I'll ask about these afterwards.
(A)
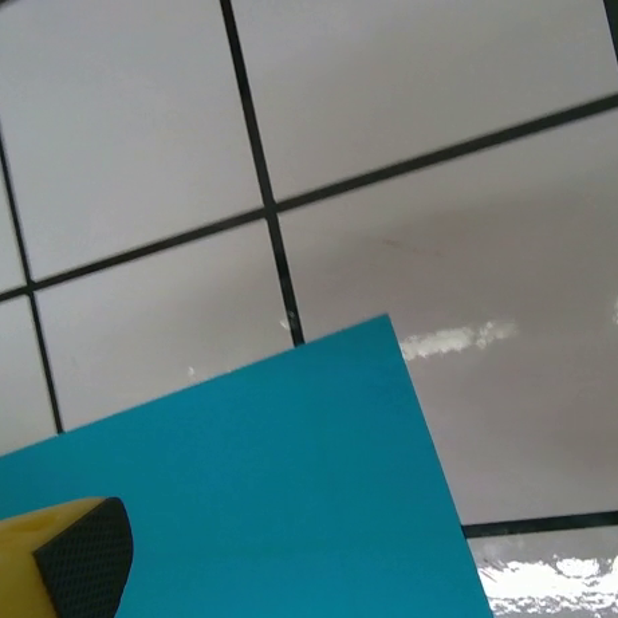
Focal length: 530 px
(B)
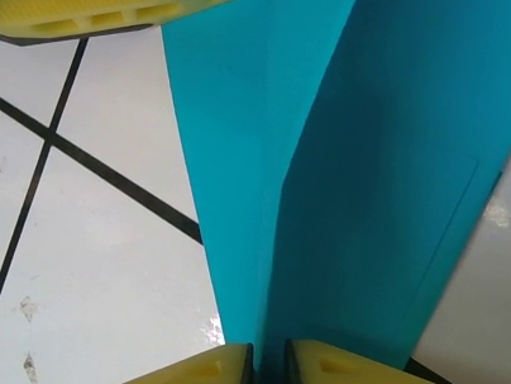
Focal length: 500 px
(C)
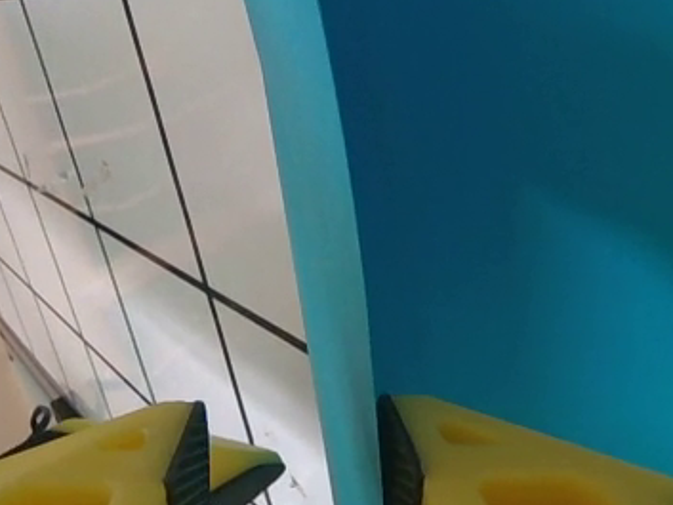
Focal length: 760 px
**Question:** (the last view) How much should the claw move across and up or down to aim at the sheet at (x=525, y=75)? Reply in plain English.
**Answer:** 3.1 cm to the right and 3.8 cm up to line up with the sheet at (x=525, y=75).

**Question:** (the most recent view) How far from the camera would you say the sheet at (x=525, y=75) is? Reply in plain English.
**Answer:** 9.9 cm.

